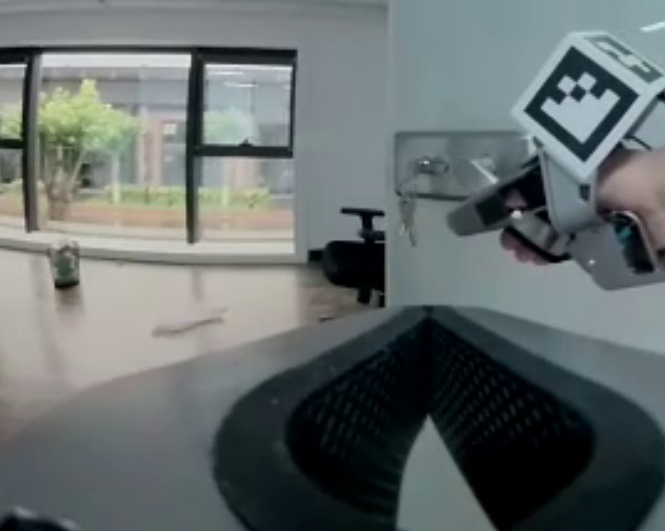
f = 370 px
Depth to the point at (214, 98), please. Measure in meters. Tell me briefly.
Roughly 3.0 m.

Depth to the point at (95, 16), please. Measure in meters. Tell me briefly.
Around 2.6 m.

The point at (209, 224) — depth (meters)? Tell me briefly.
3.4 m.

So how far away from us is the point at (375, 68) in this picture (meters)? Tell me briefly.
Maybe 2.7 m.

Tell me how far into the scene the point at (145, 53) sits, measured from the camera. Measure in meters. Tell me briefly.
It's about 2.9 m away.

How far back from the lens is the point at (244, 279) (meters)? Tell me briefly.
Estimated at 2.9 m.

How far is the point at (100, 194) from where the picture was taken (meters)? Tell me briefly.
The point at (100, 194) sits about 3.3 m away.

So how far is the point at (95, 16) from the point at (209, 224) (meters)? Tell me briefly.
2.1 m

